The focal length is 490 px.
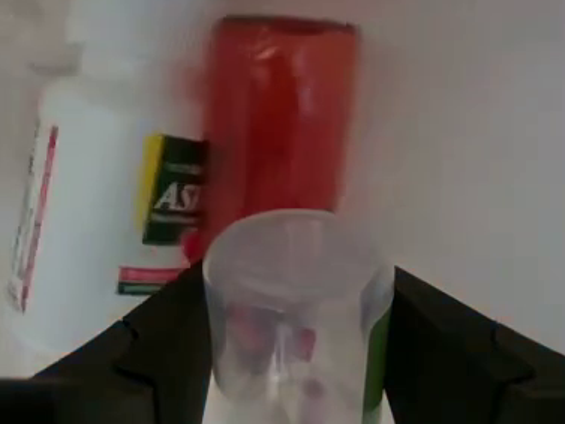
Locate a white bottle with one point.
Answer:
[99, 177]

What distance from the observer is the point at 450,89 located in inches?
5.51

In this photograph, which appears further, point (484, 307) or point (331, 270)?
point (484, 307)

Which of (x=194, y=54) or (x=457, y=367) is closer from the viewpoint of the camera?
(x=457, y=367)

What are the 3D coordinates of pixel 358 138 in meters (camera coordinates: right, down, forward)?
(0.022, -0.022, 0.148)

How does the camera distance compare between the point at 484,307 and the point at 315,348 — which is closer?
the point at 315,348

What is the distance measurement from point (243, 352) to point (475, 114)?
9.8 cm

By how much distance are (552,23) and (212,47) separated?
9.1 cm

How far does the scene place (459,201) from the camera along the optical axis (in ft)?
0.479

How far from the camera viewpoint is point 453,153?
5.65 inches

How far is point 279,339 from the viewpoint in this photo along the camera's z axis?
78 mm

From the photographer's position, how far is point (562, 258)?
143mm

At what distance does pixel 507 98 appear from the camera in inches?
5.40

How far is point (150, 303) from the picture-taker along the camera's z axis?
0.255 feet

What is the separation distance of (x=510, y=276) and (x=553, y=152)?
3.7 cm

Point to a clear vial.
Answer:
[295,310]

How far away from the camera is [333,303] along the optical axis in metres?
0.077

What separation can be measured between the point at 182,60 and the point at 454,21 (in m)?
0.077

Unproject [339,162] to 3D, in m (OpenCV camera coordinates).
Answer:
(0.016, -0.014, 0.143)
